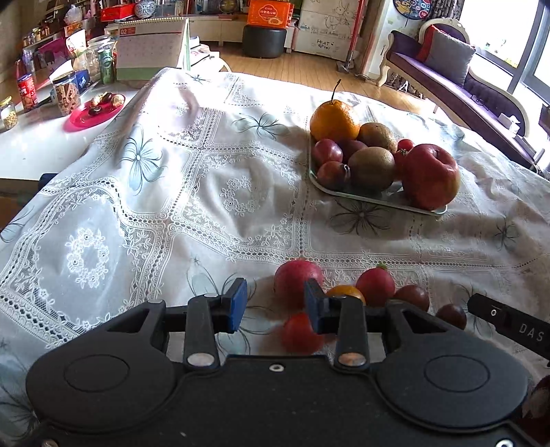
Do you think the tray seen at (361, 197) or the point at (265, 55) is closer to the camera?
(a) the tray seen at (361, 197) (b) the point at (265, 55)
(a)
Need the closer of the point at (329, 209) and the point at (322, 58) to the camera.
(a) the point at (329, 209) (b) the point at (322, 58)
(a)
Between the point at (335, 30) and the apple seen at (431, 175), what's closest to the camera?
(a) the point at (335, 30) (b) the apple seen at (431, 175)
(b)
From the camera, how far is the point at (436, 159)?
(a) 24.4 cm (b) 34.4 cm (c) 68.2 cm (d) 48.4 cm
(a)
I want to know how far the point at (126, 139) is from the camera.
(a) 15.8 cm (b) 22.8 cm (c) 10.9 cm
(b)
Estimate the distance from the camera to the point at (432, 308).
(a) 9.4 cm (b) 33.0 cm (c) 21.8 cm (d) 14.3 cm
(c)
